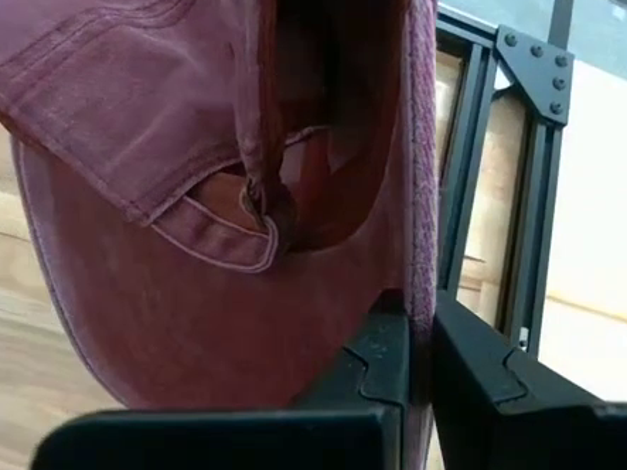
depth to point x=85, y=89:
16.5 cm.
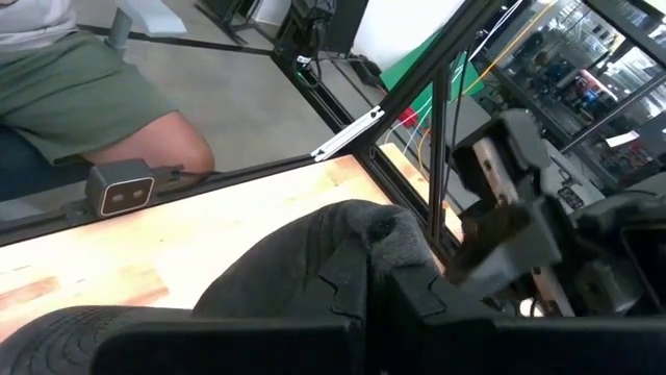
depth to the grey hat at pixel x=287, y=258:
12.3 cm.
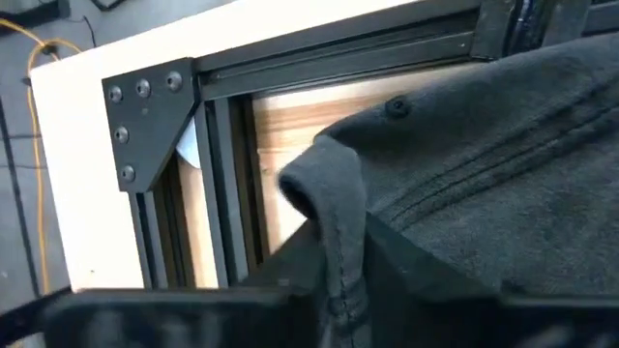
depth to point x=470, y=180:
11.7 cm.
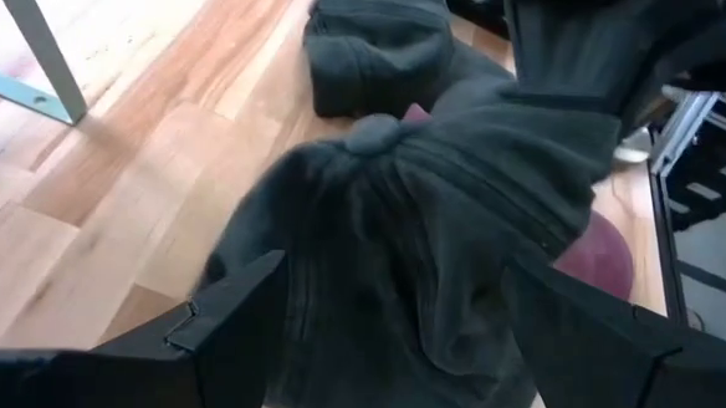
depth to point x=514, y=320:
9.7 cm.
